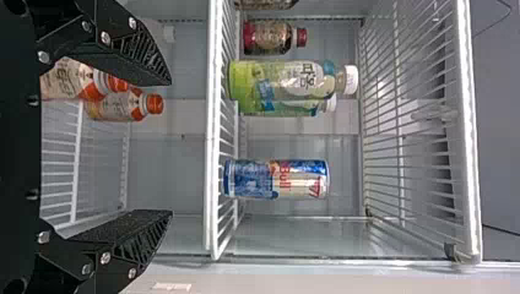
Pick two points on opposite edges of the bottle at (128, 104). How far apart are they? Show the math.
Actual size: about 13.6 cm
Endpoints: (85, 104), (163, 104)
Apparent size = 163 - 85 = 78 px
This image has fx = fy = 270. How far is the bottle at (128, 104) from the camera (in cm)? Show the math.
Depth = focal length * actual size / apparent size = 270 * 13.6 / 78 = 47.1 cm
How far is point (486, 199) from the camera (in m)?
0.501
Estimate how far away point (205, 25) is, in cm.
65.7
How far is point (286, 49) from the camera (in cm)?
53.0
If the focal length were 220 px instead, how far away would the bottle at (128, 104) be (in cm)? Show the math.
Depth = focal length * actual size / apparent size = 220 * 13.6 / 78 = 38.4 cm
